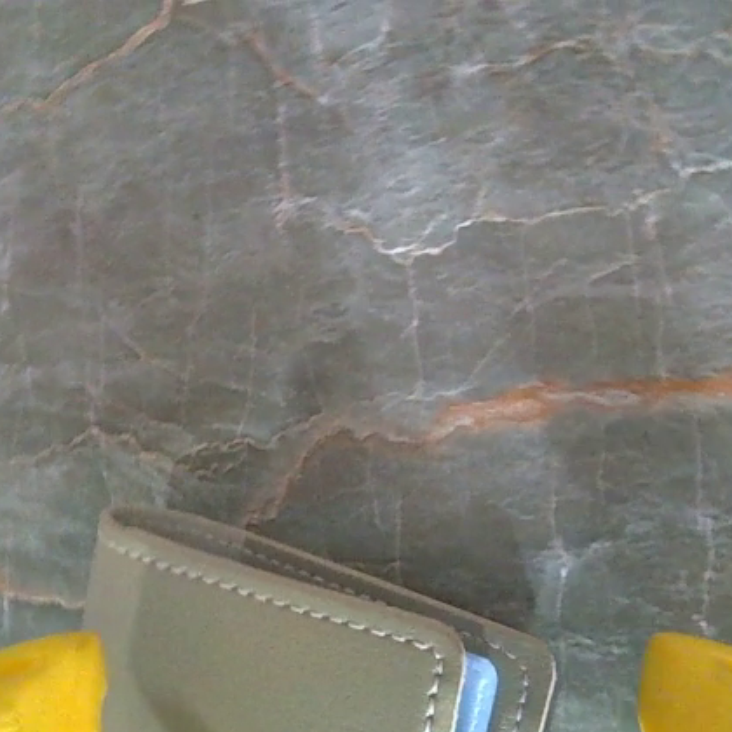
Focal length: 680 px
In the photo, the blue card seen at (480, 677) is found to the right of the gripper.
